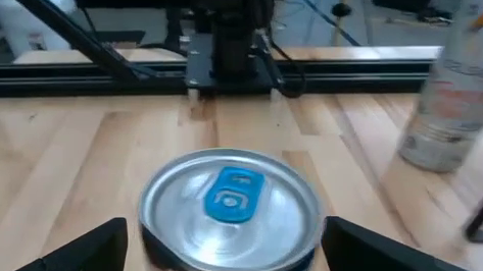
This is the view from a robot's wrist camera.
In the end effector's frame, the can at pixel [231, 217]'s up/down displacement from the approach line is 1.3 centimetres up.
